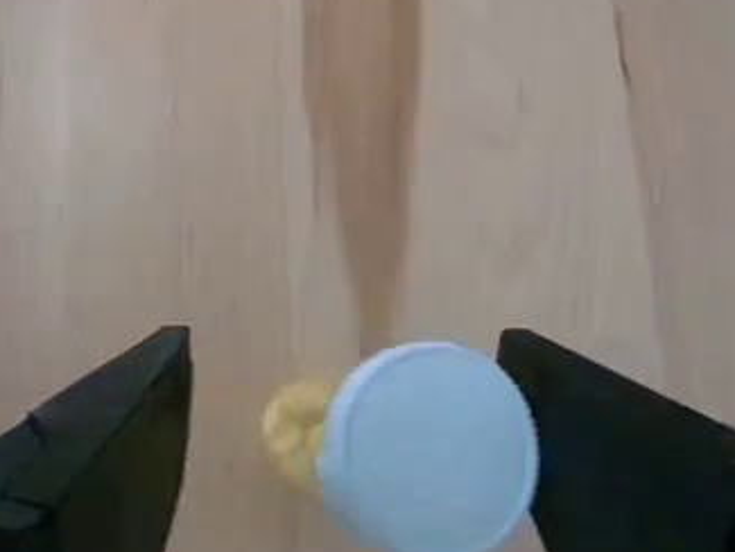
The small white-capped yellow bottle at (424, 451) sits 88mm from the camera.
Going straight from the small white-capped yellow bottle at (424, 451) to point (645, 71) covers 143mm.
Point (656, 444) is at a depth of 74mm.
Looking through the camera, point (462, 71) is about 175mm away.
In camera coordinates, point (109, 220) has a depth of 143mm.
